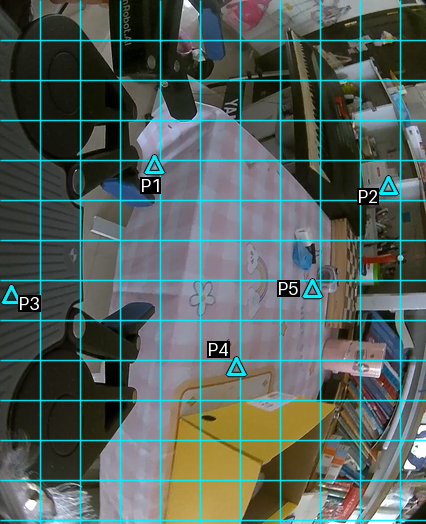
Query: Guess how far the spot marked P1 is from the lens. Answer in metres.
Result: 0.421 meters
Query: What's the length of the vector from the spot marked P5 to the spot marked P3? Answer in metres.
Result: 0.518 meters
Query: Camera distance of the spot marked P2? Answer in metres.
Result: 0.674 meters
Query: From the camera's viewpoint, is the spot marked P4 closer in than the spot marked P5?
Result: yes
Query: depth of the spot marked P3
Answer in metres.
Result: 0.036 meters
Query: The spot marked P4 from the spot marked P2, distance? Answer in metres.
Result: 0.804 meters
